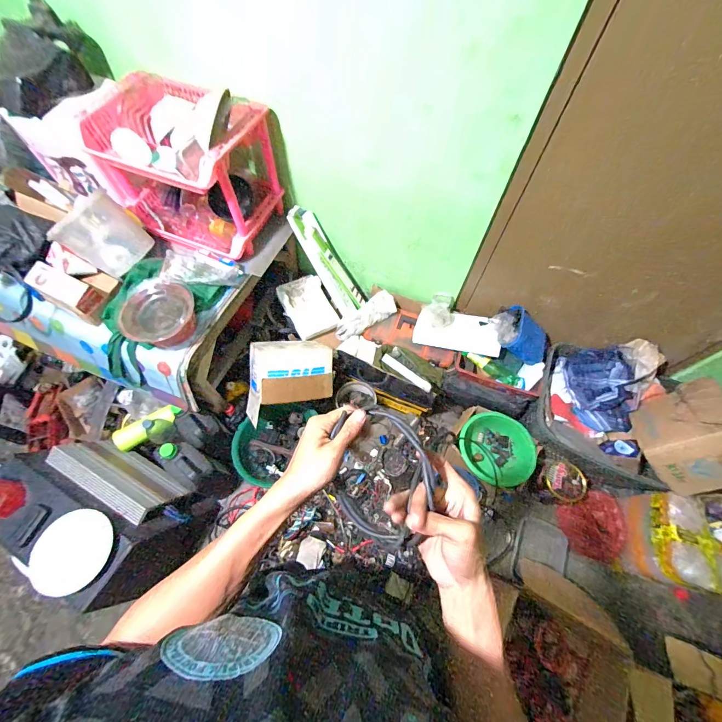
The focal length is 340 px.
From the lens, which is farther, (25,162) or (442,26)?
(25,162)

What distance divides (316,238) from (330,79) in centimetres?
48.1

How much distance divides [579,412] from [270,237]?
1.322 meters

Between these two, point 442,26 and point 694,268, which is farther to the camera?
point 694,268

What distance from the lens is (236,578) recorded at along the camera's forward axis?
14.25 inches

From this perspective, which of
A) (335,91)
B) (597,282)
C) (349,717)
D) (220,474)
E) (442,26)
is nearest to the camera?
(349,717)

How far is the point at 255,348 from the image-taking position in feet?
3.937

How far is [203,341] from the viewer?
3.440 ft

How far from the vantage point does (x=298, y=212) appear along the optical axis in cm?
121.1

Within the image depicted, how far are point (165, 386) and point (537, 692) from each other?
5.202 ft

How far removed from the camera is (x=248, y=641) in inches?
8.63

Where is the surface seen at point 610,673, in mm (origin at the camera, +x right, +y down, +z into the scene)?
(737, 923, 990)

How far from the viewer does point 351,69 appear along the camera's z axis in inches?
33.06

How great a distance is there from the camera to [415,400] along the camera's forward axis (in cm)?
145.3

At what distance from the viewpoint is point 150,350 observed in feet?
3.284

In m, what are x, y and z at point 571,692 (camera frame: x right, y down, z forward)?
(0.661, 1.042, 1.055)

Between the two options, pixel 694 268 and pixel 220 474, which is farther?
pixel 220 474

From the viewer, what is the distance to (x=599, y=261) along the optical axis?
110.4cm

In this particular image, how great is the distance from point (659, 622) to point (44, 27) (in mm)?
2479

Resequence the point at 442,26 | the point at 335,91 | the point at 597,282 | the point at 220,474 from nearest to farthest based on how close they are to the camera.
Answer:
the point at 442,26
the point at 335,91
the point at 597,282
the point at 220,474

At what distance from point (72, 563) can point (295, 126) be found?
1424 millimetres

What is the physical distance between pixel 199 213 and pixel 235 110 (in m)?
0.387

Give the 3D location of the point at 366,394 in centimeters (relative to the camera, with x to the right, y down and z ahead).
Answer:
(2.5, 14.3, 144.9)
